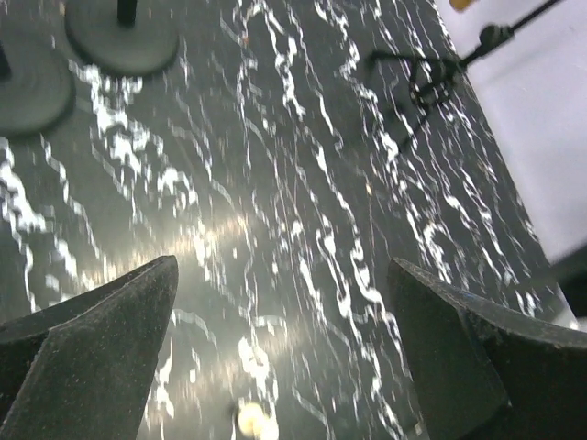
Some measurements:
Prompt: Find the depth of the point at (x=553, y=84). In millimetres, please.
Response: 570 millimetres

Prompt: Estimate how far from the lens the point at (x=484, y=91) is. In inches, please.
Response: 25.7 inches

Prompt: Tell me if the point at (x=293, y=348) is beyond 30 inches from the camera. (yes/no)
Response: no

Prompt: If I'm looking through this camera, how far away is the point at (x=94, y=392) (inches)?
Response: 3.4 inches

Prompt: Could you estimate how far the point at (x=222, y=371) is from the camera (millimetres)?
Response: 353 millimetres

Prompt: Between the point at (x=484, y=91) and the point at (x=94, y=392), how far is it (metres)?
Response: 0.756 metres

